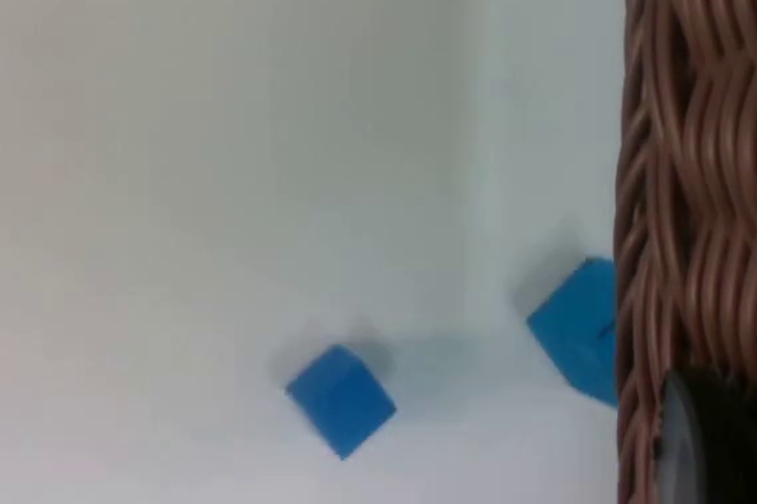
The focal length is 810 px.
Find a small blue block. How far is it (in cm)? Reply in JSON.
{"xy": [338, 394], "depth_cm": 32.8}
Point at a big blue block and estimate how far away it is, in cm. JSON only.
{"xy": [572, 325], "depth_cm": 38.1}
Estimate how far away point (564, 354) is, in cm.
38.6
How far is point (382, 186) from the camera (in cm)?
35.7
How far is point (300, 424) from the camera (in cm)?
34.7
